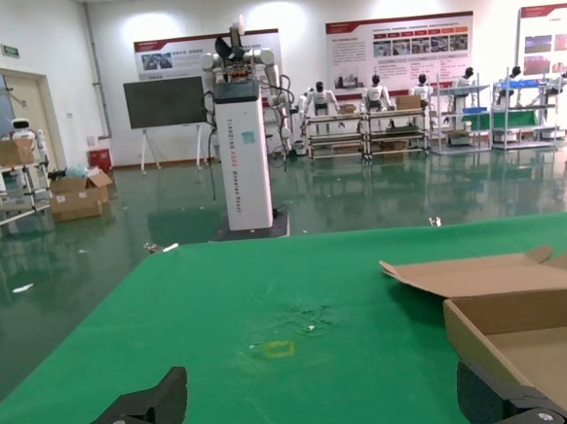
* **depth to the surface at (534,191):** 3.6 metres
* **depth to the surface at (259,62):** 2.8 metres
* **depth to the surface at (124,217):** 4.1 metres
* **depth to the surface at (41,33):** 5.7 metres
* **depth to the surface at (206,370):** 0.5 metres
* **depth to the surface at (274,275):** 0.7 metres
